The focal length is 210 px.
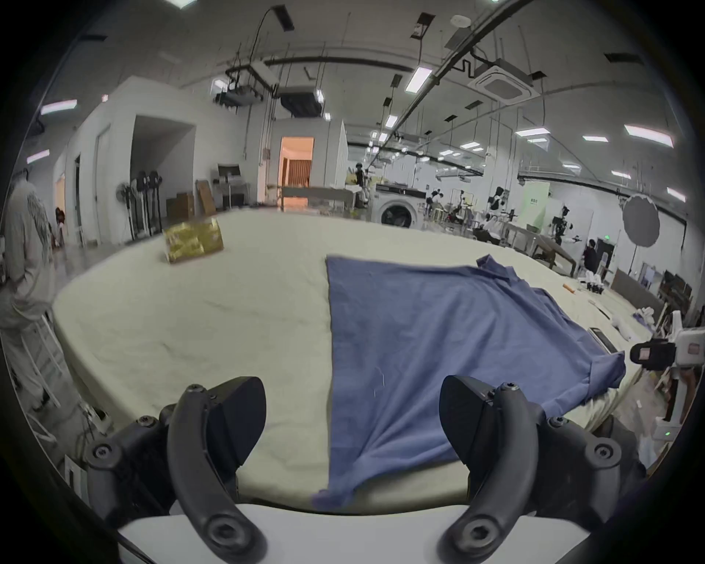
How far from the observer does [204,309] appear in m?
0.261

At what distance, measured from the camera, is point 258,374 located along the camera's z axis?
0.628 ft

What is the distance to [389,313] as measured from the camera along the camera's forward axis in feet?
1.071

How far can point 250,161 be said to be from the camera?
526.7 centimetres

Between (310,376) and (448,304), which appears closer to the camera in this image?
(310,376)

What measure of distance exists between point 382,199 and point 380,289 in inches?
77.12

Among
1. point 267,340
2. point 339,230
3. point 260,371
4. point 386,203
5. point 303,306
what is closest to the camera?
point 260,371

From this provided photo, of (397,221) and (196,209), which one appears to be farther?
(196,209)

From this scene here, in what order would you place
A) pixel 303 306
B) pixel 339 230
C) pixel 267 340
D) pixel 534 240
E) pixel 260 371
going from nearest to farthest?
pixel 260 371, pixel 267 340, pixel 303 306, pixel 339 230, pixel 534 240

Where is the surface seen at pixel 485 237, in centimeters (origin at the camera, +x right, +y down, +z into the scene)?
(329.2, -110.6, 440.2)

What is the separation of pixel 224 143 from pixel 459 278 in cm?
679.7

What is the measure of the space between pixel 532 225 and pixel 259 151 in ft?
26.449

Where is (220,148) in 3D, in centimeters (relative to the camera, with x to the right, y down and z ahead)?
(-371.9, -375.1, 424.3)

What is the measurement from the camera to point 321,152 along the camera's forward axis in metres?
5.948

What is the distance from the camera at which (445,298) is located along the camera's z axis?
1.304ft

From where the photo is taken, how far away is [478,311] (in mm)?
361

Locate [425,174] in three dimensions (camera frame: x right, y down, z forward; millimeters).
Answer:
(2953, -4407, 7479)

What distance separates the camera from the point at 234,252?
1.552 ft

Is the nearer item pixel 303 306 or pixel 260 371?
pixel 260 371

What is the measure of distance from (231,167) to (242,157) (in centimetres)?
91.4

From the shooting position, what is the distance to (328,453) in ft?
0.441

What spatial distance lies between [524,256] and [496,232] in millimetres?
4588

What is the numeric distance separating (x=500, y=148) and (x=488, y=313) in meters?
8.173
